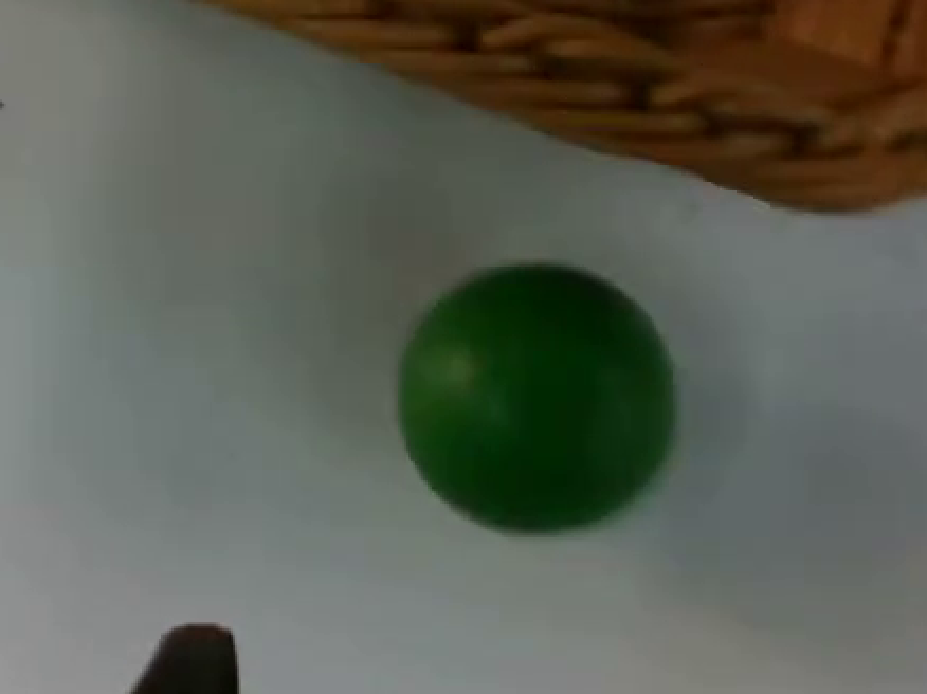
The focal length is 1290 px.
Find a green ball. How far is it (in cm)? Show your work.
Location: (538, 396)
Edges: (401, 398), (674, 398)
Apparent size = 674 - 401 = 273 px
Real size ≈ 4.3 cm
Depth = focal length · real size / apparent size = 1290 · 4.3 / 273 = 20.3 cm
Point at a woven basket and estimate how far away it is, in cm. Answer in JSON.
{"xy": [735, 5], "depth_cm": 22.4}
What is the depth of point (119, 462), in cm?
22.8
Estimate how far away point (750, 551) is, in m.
0.227
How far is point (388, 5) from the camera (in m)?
0.176
